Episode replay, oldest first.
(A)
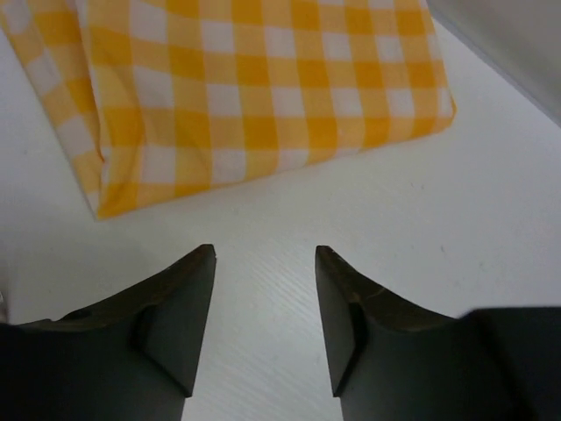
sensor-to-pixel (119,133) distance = 226 millimeters.
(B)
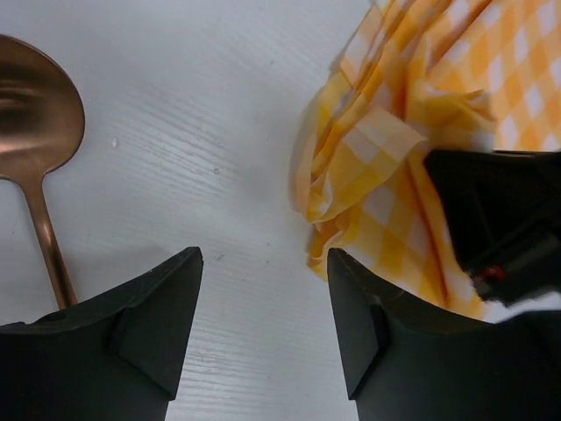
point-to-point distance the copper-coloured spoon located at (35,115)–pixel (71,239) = 52 millimeters.
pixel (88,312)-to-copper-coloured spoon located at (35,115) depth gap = 44 millimeters.
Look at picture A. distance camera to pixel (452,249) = 314 millimeters.
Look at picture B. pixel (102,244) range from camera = 152 millimeters.
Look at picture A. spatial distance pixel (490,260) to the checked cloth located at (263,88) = 261 millimeters.
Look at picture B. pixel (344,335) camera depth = 115 millimeters.
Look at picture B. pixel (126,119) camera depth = 152 millimeters.
